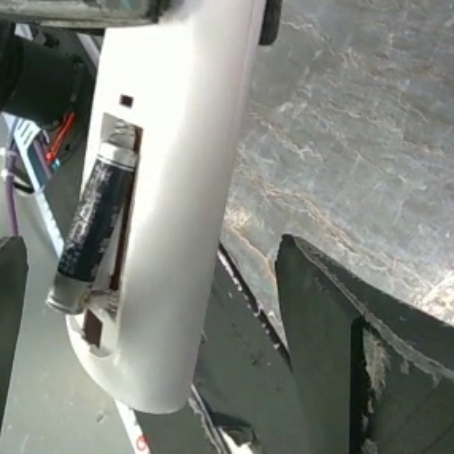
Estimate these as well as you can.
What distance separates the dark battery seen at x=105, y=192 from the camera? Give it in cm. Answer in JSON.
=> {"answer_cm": 14.4}
